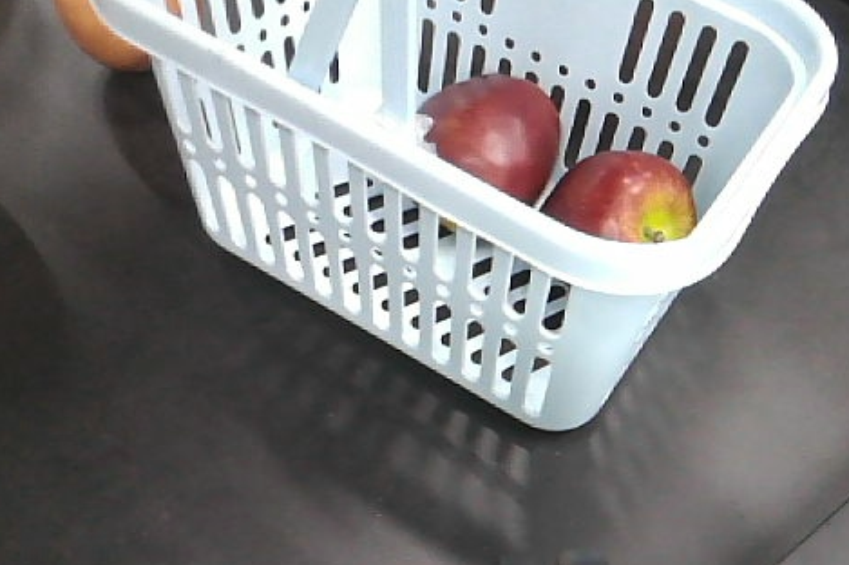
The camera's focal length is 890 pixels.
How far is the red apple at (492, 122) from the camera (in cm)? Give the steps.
Real size ≈ 6.7 cm
Endpoints: (436, 93), (556, 157)
Size in the image = √((556 − 436)² + (157 − 93)²) = 136 px
Depth = focal length × real size / size in the image = 890 × 6.7 / 136 = 43.8 cm
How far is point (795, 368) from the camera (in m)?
0.467
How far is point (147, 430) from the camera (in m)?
0.384
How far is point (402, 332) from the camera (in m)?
0.402
